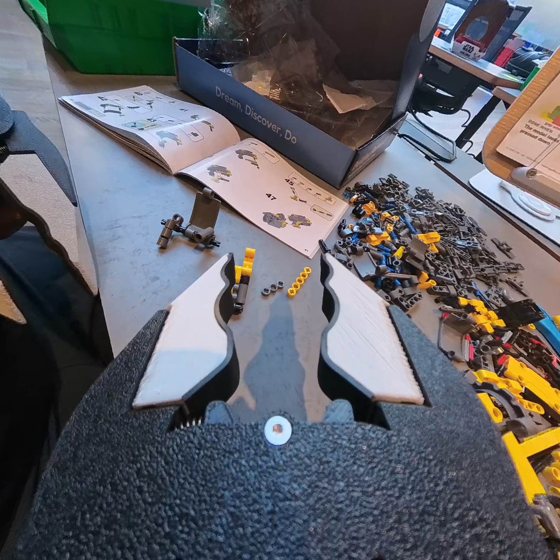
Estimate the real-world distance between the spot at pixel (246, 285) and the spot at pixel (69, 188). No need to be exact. 14 centimetres
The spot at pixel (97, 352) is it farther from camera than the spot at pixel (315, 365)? yes
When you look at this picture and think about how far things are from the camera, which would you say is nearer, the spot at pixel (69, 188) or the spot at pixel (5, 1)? the spot at pixel (69, 188)
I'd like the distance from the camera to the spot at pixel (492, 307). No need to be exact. 26 centimetres
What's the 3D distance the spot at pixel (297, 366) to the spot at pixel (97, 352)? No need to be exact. 23 centimetres
